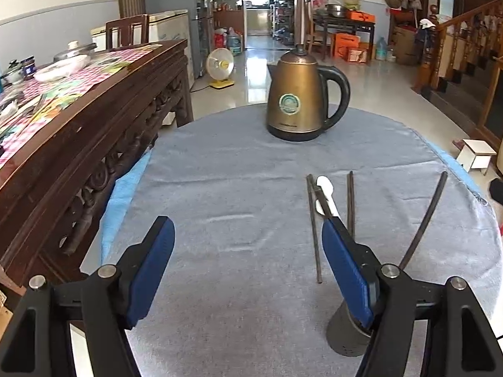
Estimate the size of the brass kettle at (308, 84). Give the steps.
Physical span: about 21.6 cm
Opposite edges: (307, 140), (309, 54)
Span in the image = sqrt((309 - 307)^2 + (140 - 54)^2) = 86 px
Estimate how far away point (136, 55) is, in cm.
71.8
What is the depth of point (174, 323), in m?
0.276
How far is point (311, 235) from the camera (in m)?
0.402
